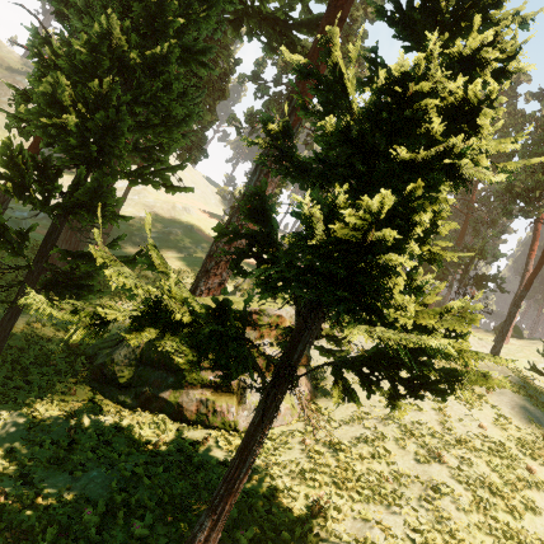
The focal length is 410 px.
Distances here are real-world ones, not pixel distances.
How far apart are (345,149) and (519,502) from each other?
46.6ft

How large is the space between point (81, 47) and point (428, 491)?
62.4ft

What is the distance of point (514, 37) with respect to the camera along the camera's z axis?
8.65 metres

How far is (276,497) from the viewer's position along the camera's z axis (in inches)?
521

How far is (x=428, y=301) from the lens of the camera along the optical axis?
10.4 metres

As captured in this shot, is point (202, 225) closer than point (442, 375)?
No

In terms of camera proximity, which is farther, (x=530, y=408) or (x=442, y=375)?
(x=530, y=408)

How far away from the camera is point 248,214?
37.4 ft

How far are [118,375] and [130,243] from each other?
2753cm

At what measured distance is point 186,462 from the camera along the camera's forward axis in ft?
48.0

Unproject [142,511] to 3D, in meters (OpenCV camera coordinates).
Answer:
(-3.50, 6.51, 11.92)

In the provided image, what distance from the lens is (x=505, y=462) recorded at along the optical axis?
16.6m

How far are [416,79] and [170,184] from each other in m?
12.5

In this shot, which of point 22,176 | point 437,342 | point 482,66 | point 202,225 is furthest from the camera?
point 202,225

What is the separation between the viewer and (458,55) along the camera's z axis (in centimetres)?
710

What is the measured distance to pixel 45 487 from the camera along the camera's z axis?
12568 mm

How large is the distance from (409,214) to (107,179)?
11.7 meters

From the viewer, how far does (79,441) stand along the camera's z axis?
15.2 m

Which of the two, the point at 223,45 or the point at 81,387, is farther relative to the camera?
the point at 223,45

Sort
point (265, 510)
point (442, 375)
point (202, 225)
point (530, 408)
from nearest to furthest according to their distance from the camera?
point (442, 375), point (265, 510), point (530, 408), point (202, 225)

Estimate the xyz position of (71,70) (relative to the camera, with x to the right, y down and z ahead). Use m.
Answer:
(-7.21, -7.36, 14.69)

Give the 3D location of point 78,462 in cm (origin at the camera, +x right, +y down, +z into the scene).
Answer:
(-636, 621, 1437)

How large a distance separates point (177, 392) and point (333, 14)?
18.6 m
